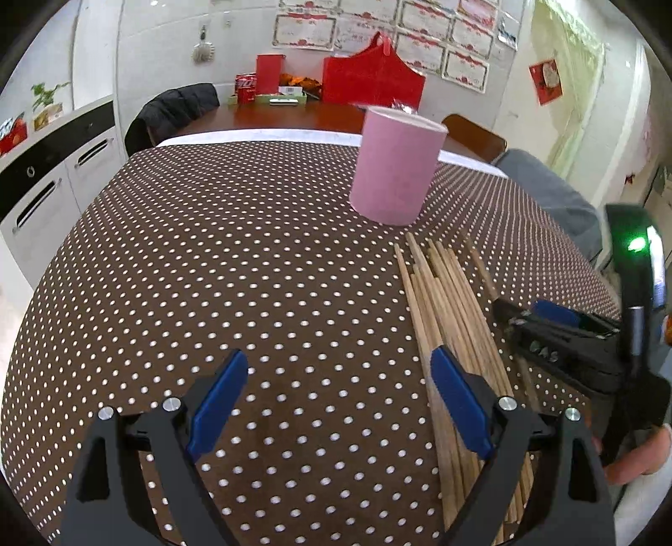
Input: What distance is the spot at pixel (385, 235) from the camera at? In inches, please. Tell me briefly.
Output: About 9.5 inches from the camera.
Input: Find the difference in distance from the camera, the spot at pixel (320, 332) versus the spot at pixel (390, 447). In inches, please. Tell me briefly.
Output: Just about 1.8 inches.
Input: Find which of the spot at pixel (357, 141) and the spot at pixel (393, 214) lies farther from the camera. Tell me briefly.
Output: I think the spot at pixel (357, 141).
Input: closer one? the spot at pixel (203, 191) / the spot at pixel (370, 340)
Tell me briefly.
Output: The nearer one is the spot at pixel (370, 340).
